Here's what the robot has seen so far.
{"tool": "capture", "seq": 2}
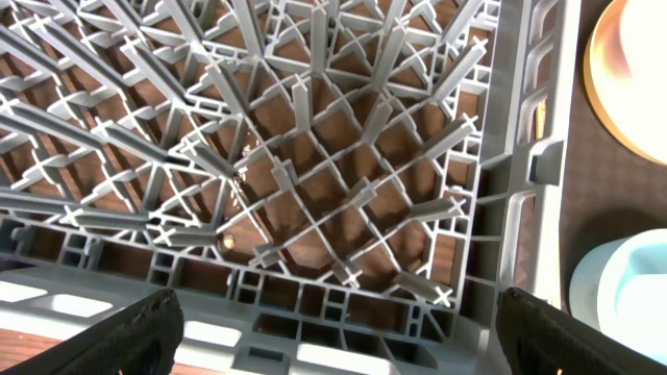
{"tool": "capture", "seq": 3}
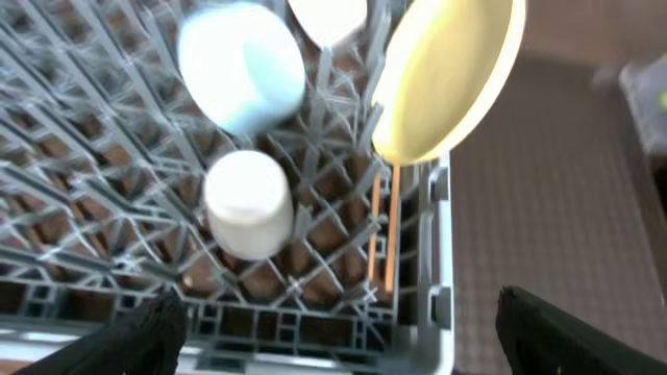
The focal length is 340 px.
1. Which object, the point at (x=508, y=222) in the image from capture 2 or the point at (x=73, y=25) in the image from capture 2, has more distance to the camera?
The point at (x=73, y=25) in the image from capture 2.
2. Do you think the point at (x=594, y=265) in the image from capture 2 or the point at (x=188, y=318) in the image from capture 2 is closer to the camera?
That's the point at (x=188, y=318) in the image from capture 2.
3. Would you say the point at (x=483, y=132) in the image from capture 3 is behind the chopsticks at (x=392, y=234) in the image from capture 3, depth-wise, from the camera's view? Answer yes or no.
yes
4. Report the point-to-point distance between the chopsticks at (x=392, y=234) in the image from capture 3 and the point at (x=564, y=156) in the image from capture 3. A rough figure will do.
Around 27 cm, point to point.
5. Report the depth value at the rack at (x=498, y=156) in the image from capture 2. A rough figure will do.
Roughly 26 cm from the viewpoint.
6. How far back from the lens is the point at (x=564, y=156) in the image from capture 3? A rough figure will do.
Close to 43 cm.
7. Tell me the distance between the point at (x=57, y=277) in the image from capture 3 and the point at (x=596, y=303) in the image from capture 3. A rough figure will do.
Around 53 cm, point to point.
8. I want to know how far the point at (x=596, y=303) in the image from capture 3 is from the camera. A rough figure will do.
That's 36 cm.
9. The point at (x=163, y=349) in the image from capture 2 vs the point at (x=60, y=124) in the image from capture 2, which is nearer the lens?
The point at (x=163, y=349) in the image from capture 2 is in front.
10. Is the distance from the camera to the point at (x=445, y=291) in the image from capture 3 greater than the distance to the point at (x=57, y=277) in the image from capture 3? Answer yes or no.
no
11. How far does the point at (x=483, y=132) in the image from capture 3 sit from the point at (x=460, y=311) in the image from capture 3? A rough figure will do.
roughly 21 cm
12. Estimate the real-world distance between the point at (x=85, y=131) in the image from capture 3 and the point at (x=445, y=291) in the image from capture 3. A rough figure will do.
My estimate is 38 cm.
